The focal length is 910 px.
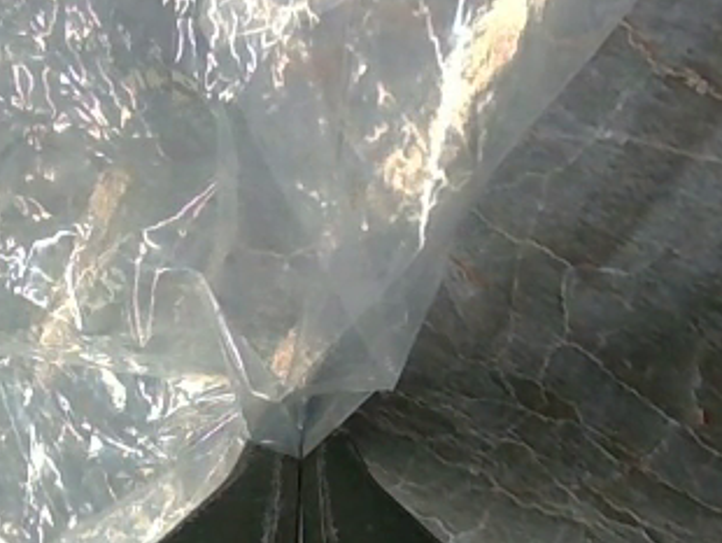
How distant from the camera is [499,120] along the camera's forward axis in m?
0.12

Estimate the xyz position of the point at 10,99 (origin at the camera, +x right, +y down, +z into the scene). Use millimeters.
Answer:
(-61, -30, 155)

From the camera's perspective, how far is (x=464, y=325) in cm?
13.0

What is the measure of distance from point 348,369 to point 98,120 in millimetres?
57

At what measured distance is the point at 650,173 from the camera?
0.358 ft

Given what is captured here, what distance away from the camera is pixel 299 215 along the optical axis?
0.436 feet

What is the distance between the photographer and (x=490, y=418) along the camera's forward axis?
13.3cm

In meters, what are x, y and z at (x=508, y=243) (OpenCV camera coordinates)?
(0.019, -0.004, 0.122)

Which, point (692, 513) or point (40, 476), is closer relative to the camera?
point (692, 513)

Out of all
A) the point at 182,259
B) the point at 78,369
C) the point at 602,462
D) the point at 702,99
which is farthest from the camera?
the point at 78,369

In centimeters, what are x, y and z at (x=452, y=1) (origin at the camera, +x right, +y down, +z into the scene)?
(1.1, -3.3, 11.3)

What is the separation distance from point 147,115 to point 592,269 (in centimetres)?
7.1

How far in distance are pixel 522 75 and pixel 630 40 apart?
0.01 metres

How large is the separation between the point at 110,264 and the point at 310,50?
5.7cm

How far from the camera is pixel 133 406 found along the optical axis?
16.6 centimetres

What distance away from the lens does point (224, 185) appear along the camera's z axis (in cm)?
13.8

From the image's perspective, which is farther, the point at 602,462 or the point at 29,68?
the point at 29,68

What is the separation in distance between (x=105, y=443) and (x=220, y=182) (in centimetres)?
6.6

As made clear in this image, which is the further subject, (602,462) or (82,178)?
(82,178)

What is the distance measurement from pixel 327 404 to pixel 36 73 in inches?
2.88

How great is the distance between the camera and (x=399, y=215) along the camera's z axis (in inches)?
4.95

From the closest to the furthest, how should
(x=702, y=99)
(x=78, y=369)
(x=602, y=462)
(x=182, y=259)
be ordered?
(x=702, y=99), (x=602, y=462), (x=182, y=259), (x=78, y=369)

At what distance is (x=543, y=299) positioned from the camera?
12.2 centimetres
